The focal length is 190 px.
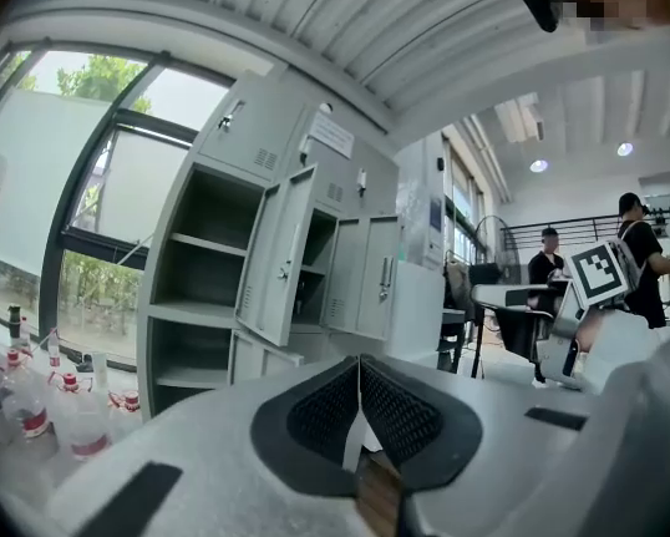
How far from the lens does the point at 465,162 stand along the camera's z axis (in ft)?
12.630

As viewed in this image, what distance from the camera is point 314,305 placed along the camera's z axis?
77.5cm

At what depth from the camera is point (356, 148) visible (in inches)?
31.32

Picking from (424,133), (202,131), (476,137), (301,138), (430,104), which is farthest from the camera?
(476,137)

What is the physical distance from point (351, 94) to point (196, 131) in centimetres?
125.8

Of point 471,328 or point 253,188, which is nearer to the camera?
point 253,188

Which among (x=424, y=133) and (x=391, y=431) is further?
(x=424, y=133)

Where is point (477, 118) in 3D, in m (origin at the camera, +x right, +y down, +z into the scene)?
(3.149, -3.398, 2.842)

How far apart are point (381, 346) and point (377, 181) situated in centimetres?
81.1

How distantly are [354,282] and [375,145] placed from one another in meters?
1.483

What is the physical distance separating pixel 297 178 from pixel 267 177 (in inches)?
6.79

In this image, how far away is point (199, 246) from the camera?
1.682 feet

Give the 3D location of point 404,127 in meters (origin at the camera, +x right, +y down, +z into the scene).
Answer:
(0.627, -1.328, 1.439)

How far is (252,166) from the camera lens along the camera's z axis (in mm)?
547

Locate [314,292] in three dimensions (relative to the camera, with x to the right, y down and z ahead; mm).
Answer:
(-87, 100, 789)

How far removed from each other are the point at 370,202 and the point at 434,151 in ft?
7.422

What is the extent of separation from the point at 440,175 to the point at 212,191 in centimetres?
266.9

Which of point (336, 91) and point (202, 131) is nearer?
point (202, 131)

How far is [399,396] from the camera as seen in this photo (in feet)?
0.230

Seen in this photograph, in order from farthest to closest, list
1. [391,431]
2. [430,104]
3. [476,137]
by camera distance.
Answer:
1. [476,137]
2. [430,104]
3. [391,431]

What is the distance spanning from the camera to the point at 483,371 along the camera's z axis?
1.838 m

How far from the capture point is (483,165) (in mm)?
3928

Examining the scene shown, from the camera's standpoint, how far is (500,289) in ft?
0.607
